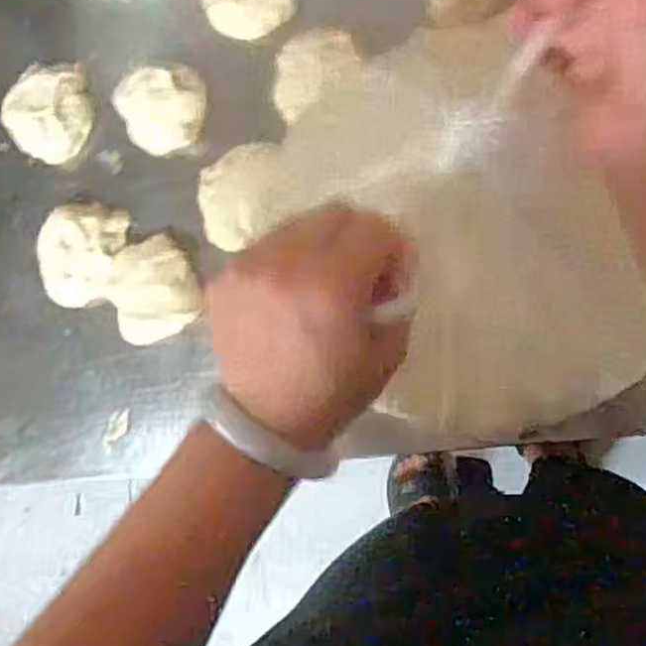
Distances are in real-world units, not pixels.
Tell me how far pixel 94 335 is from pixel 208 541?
341mm

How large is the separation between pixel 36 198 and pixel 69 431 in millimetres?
189

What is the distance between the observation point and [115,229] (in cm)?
62.5

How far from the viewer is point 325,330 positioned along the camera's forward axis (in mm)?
297

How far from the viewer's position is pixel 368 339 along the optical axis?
308 mm

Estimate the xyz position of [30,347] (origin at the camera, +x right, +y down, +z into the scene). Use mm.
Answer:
(-222, 17, 647)

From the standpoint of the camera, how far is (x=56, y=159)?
0.641m

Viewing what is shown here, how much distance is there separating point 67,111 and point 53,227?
92 millimetres

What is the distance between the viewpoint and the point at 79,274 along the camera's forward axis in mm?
621

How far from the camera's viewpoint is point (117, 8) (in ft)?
2.174

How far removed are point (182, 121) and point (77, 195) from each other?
103 mm

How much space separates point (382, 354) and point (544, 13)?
0.162m

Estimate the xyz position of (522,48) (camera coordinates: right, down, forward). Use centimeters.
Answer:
(8.8, -12.1, 32.1)

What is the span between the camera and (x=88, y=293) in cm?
63.3

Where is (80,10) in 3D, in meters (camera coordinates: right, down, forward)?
(-0.196, -0.263, 0.671)

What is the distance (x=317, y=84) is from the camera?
0.579m

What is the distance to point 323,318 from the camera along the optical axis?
0.968ft
